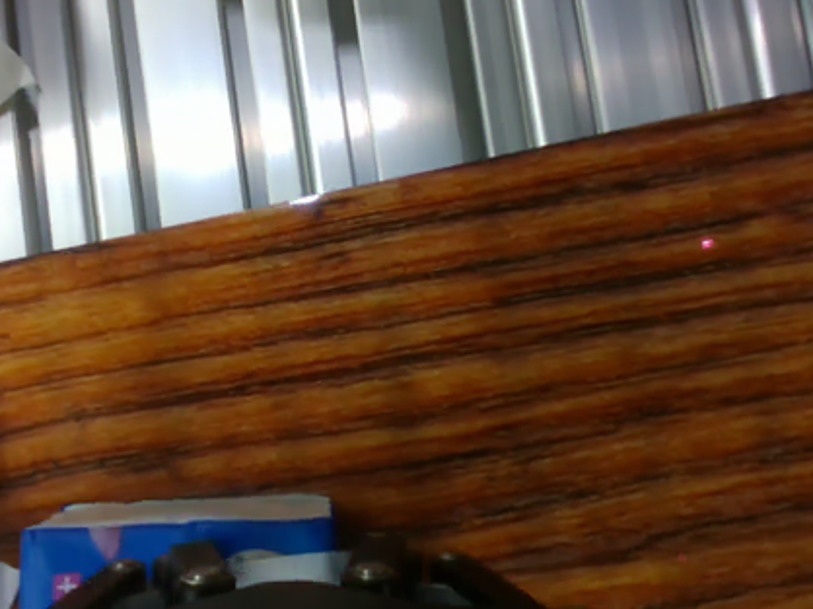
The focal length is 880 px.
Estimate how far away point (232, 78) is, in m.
0.318
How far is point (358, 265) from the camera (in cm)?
30.6
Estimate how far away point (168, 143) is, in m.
0.317
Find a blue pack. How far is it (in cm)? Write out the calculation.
Position in the image: (96, 534)
Edge pixels: (19, 571), (326, 499)
Apparent size = √((326 - 19)² + (571 - 499)²) = 315 px
Actual size ≈ 9.7 cm
Distance = focal length · actual size / apparent size = 880 · 9.7 / 315 = 27.1 cm
